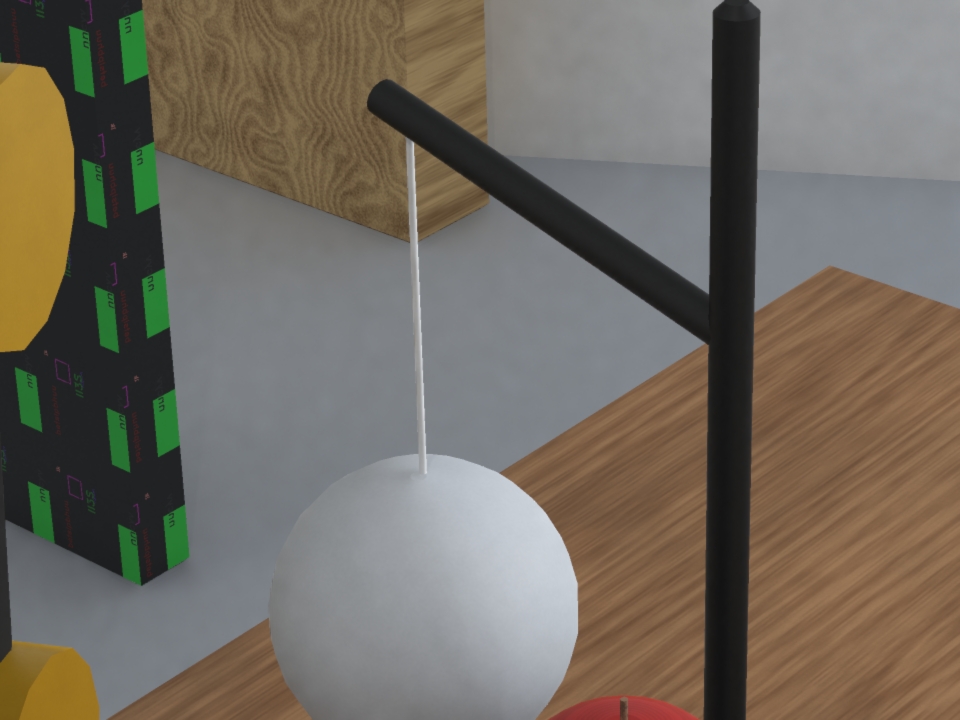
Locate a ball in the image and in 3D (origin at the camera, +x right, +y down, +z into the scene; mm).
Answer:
(423, 597), at (-12, 48, 612)

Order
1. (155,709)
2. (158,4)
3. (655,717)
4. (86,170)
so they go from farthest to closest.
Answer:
1. (158,4)
2. (86,170)
3. (155,709)
4. (655,717)

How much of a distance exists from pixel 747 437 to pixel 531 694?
10.2 centimetres

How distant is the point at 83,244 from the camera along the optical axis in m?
2.412

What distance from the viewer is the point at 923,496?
1.205 meters

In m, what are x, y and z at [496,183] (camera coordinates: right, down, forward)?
(0.003, -0.034, 0.572)

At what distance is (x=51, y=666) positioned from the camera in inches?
30.12

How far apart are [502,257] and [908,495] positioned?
1.886m

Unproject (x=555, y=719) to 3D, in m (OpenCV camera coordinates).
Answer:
(0.024, 0.115, 0.958)

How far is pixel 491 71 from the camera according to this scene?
10.666 feet

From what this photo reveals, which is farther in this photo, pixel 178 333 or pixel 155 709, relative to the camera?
pixel 178 333

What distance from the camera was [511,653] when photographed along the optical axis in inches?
24.34

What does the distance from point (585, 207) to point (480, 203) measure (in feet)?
0.366

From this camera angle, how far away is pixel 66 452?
2543 millimetres

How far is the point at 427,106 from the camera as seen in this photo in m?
0.587

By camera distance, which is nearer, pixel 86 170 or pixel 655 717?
pixel 655 717

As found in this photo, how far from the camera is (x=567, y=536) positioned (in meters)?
1.185

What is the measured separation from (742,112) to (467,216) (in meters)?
2.650
